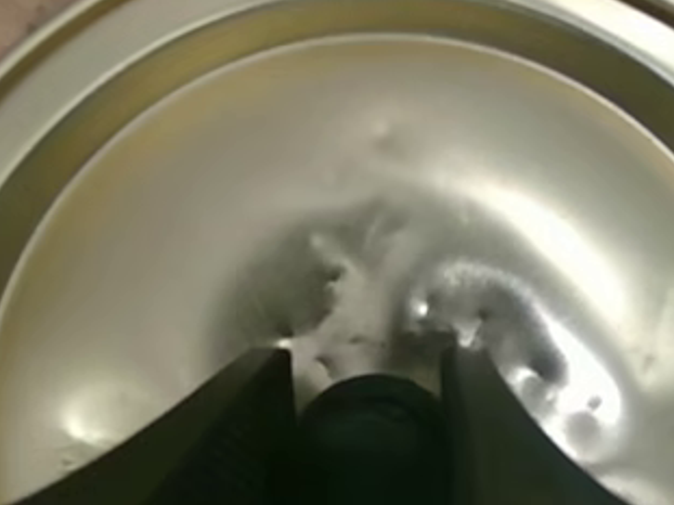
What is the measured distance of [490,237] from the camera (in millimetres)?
140

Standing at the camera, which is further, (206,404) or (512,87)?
(512,87)

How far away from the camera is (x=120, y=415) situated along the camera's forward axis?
15.2cm

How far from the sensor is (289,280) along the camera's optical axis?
14.7 cm

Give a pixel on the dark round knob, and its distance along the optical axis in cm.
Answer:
[371, 499], 11.9 cm

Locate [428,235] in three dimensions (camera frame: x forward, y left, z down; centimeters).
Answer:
(14.2, -1.5, -0.3)

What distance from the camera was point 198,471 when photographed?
0.096 m

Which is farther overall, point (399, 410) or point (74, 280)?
point (74, 280)

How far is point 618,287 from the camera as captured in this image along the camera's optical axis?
0.136 metres

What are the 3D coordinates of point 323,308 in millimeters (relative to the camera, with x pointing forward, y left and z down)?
(146, 2, 9)

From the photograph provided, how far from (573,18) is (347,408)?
0.069 metres

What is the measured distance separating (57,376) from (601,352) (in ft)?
0.302

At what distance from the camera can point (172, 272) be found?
0.150m

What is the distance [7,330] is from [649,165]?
0.111m

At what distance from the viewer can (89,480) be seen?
0.092 meters

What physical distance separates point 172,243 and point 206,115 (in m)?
0.023

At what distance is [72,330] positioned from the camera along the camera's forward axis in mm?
152
